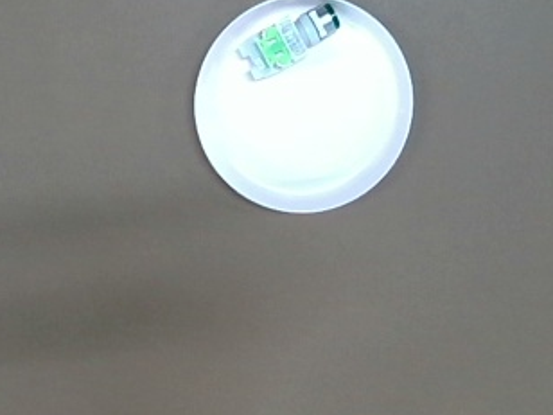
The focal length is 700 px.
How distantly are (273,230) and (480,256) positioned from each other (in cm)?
18.7

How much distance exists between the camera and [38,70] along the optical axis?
58.6cm

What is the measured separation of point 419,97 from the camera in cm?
61.3

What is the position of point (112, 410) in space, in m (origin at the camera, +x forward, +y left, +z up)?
(0.648, 0.155, -0.191)

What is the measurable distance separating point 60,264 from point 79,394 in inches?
4.97

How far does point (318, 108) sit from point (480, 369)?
0.936 feet

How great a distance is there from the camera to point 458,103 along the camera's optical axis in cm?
61.7

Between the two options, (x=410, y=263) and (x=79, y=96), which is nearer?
(x=79, y=96)

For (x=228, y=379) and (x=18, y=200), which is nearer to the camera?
(x=18, y=200)

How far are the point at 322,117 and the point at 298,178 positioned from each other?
5.7cm

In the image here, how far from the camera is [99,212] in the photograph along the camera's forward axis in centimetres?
61.2

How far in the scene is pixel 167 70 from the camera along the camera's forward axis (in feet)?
1.948

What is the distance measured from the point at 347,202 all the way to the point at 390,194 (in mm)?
45

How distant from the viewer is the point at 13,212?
607 mm

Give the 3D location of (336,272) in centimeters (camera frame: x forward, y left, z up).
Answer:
(63.7, -5.3, -5.8)

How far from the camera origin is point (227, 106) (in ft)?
1.965

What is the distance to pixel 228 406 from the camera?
65.5 cm

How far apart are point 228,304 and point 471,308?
0.221 m

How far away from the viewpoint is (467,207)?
63.4cm

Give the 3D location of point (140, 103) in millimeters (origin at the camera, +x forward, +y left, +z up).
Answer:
(597, 119, 91)

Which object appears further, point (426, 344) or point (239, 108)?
point (426, 344)
